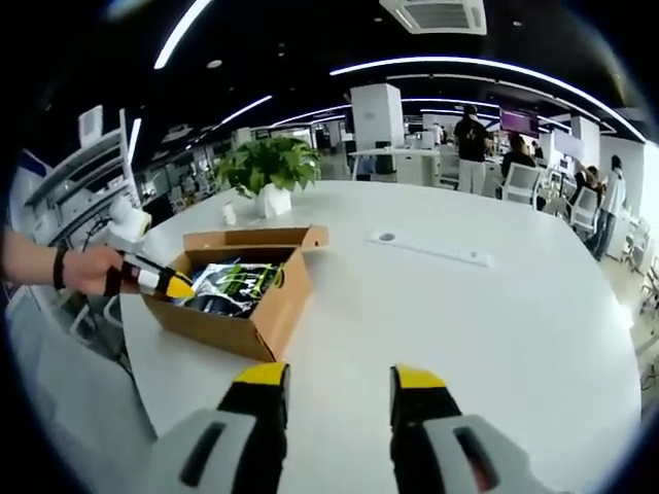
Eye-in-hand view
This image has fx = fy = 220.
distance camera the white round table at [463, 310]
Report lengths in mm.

287

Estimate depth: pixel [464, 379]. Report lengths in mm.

193

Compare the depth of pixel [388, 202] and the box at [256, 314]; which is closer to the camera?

box at [256, 314]

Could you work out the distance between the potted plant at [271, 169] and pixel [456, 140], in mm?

2471

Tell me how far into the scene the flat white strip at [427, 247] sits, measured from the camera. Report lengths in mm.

452

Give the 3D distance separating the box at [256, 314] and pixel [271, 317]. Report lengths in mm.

31

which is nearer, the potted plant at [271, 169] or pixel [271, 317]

pixel [271, 317]

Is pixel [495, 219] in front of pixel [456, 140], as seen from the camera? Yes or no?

Yes.

